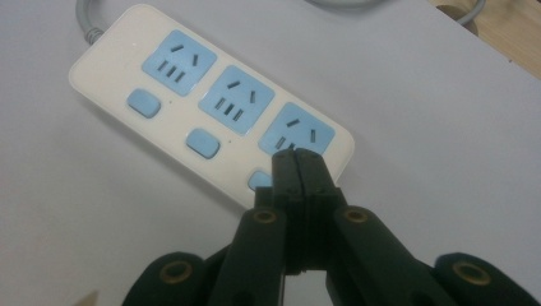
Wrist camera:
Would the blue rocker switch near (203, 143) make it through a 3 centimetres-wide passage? yes
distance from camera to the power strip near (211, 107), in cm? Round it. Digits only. 16
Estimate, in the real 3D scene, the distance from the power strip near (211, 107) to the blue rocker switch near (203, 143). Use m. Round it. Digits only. 0.02
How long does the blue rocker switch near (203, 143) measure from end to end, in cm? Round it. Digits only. 2
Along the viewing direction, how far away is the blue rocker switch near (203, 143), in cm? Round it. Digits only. 15
